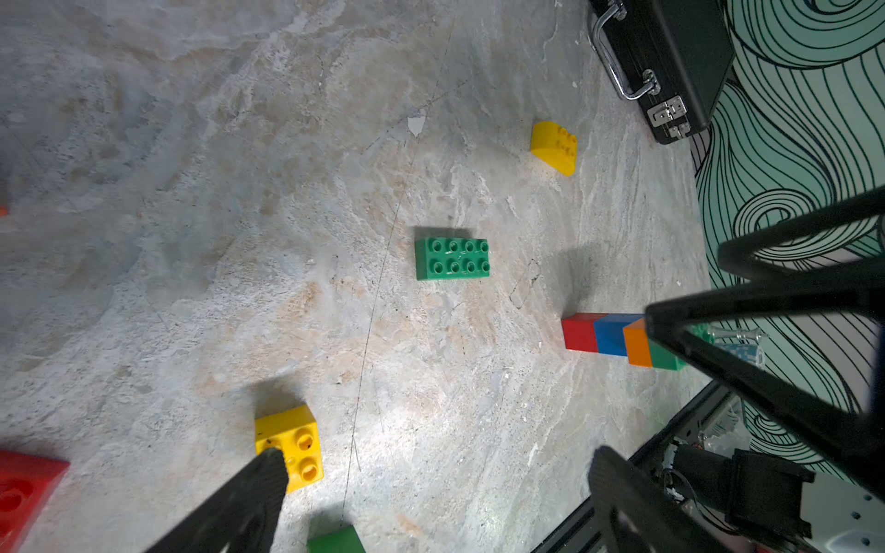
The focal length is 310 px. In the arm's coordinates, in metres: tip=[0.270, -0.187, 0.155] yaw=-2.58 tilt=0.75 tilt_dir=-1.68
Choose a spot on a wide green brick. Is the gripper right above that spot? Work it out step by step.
Wide green brick: pixel (447, 258)
Spot straight below the gripper: (334, 376)
Offset right in the picture ≈ 0.085 m
Offset up in the picture ≈ 0.084 m
Picture right, in the arm's axes = (cos(yaw), sin(yaw)) = (cos(-2.58), sin(-2.58)) = (-0.846, -0.533)
Picture up, in the arm's axes = (-sin(yaw), cos(yaw)) = (0.533, -0.846)
Move = offset right · picture right + offset up · picture up = 0.085 · (-0.846, -0.533) + 0.084 · (0.533, -0.846) = (-0.027, -0.116) m
Target = tip + move = (0.270, -0.187) + (-0.027, -0.116) = (0.243, -0.303) m
Length of the move = √((-0.027)² + (-0.116)²) = 0.119 m
Lined up (within 0.02 m)? 0.119 ≥ 0.02, so no
